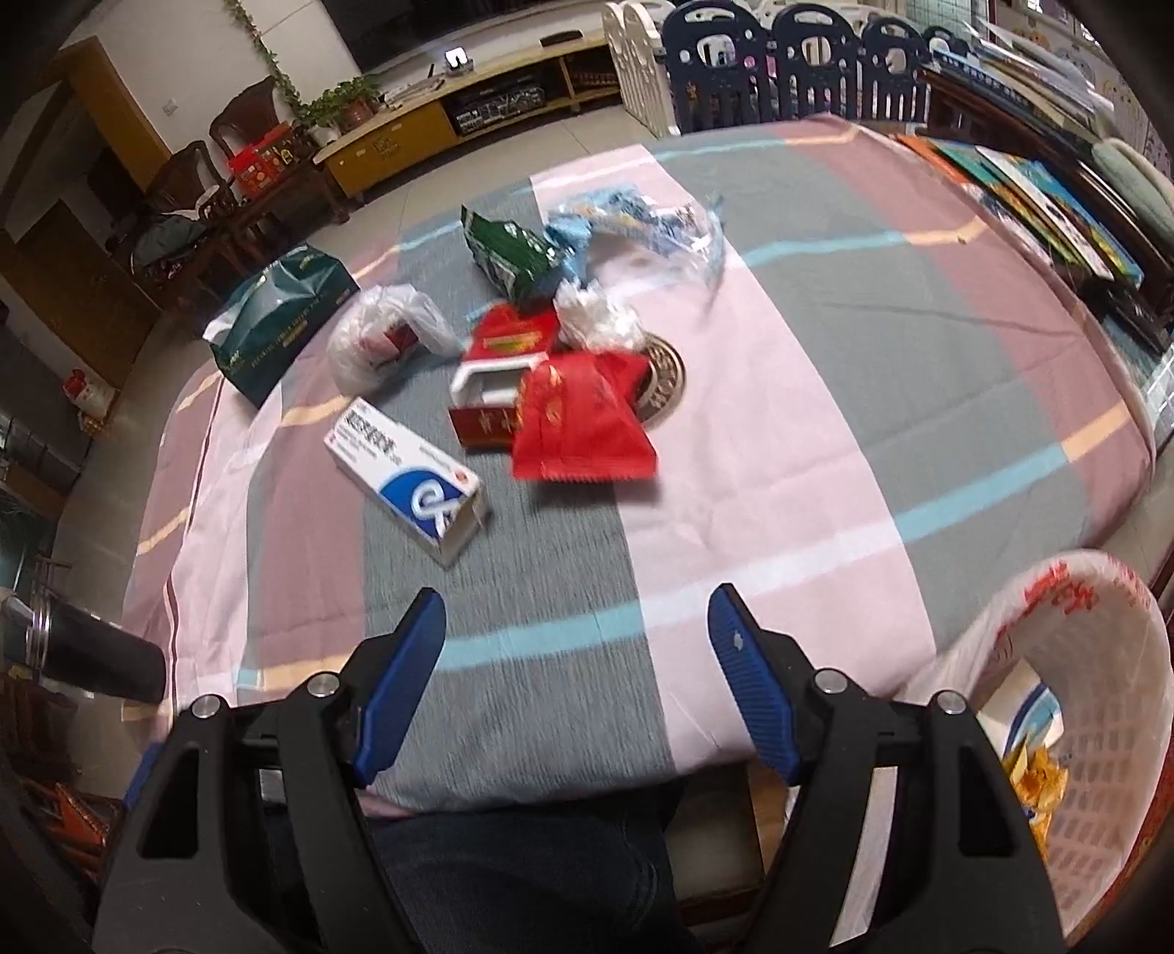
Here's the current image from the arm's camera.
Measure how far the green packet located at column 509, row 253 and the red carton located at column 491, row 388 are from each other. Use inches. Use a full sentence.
From the green packet to the red carton it is 3.7 in.
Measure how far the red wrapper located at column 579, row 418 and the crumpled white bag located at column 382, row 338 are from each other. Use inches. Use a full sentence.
From the red wrapper to the crumpled white bag it is 6.4 in.
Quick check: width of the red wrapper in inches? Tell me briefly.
The red wrapper measures 2.3 in across.
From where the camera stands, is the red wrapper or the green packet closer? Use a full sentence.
Measured from the camera, the closer of the red wrapper and the green packet is the red wrapper.
